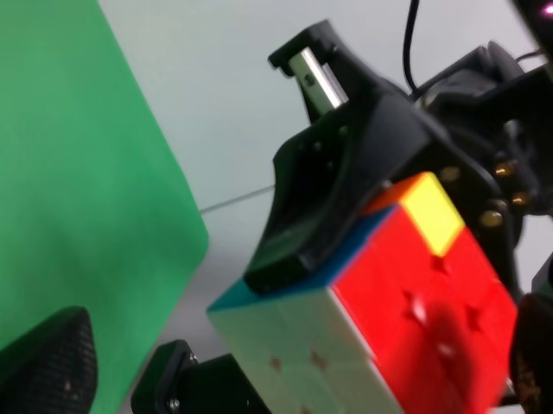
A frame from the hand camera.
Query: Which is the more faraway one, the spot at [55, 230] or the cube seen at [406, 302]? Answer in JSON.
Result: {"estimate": "spot at [55, 230]"}
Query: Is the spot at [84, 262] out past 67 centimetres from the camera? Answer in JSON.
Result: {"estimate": false}
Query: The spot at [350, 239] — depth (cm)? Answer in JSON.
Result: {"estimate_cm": 14.0}
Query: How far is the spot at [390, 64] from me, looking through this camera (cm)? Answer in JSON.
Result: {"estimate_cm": 64.0}
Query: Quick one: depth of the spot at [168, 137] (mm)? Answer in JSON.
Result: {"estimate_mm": 678}
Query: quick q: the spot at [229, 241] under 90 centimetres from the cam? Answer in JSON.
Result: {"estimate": true}
